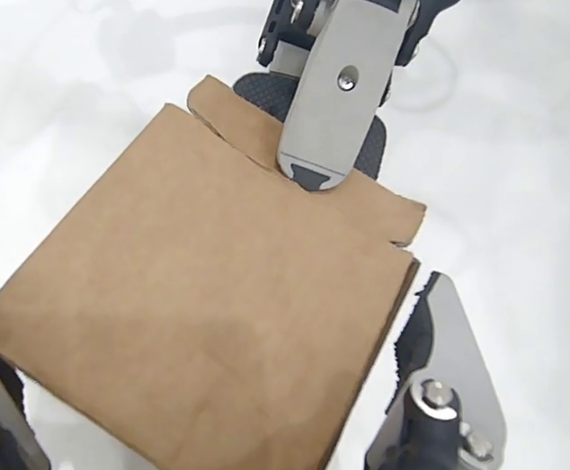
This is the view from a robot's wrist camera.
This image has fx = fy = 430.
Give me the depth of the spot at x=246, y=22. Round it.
26 cm
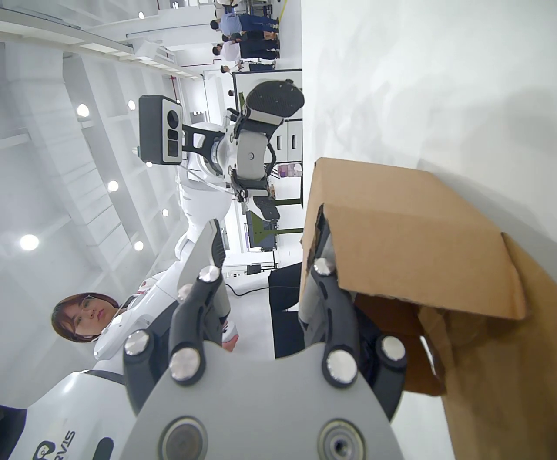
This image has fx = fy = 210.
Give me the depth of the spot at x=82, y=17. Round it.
324 cm
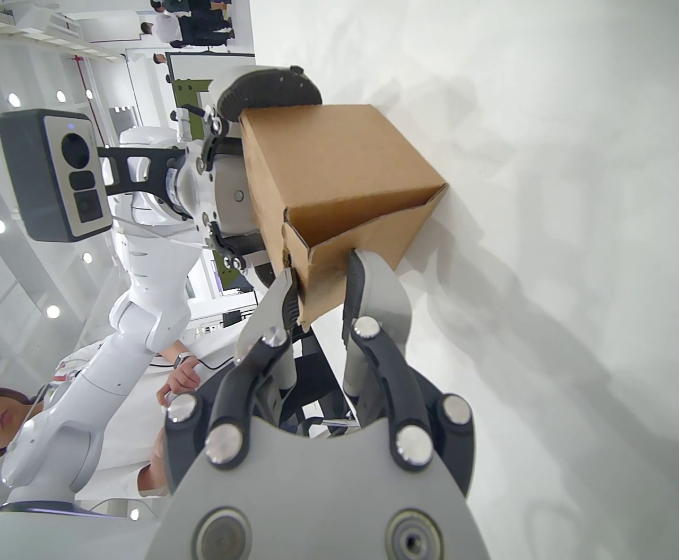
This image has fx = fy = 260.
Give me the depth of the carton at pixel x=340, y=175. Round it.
11 cm
